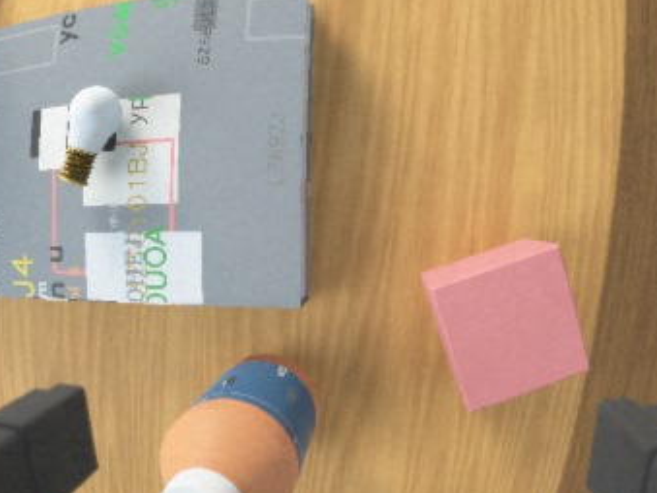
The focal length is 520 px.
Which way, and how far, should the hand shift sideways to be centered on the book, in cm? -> 9.7 centimeters left to line up with the book.
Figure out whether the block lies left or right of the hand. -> From what I can see, right.
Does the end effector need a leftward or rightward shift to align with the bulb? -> From what I can see, left.
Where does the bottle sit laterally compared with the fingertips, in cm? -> For the bottle: 4.3 centimeters left.
